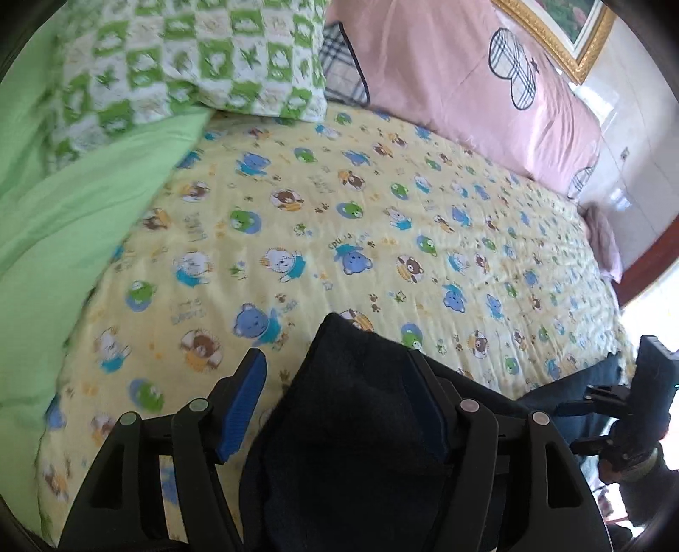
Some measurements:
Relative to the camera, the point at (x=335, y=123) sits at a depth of 33.0 cm.
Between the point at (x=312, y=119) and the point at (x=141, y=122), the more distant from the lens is the point at (x=312, y=119).
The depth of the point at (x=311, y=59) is 23.5 cm.
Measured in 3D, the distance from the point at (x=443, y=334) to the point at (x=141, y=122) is 37.6 cm.
